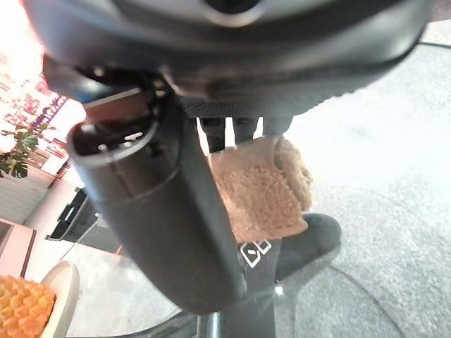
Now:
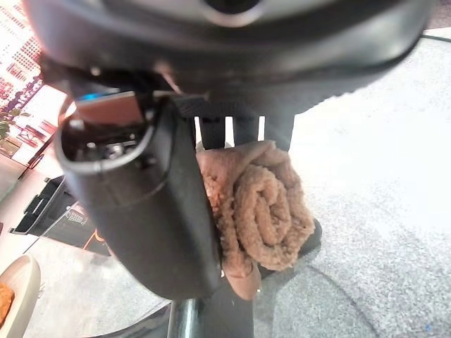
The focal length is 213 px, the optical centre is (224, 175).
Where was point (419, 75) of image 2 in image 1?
[437, 67]
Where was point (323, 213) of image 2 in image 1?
[342, 213]
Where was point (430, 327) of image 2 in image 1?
out of view
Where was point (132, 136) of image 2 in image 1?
moved
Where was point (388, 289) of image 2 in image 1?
[412, 288]
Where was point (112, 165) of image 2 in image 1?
moved
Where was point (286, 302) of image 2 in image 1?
[307, 301]
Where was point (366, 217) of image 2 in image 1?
[387, 216]
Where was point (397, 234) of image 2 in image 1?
[420, 232]
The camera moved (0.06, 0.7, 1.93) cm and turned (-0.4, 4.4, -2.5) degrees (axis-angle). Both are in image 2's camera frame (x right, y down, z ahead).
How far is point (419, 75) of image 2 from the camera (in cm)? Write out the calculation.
In image 1: (437, 67)
Lens distortion: small
Without the rotation = (437, 67) rotated by (0.4, -4.4, 2.5) degrees = (411, 81)
Shift in x = 411 - 419 = -8 px, too small to triangulate
Depth by eye ≈ 57.3 cm
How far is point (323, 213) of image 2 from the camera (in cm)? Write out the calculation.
In image 1: (342, 213)
Lens distortion: small
Without the rotation = (342, 213) rotated by (0.4, -4.4, 2.5) degrees = (320, 215)
Shift in x = 320 - 323 = -3 px, too small to triangulate
Depth by eye ≈ 49.9 cm
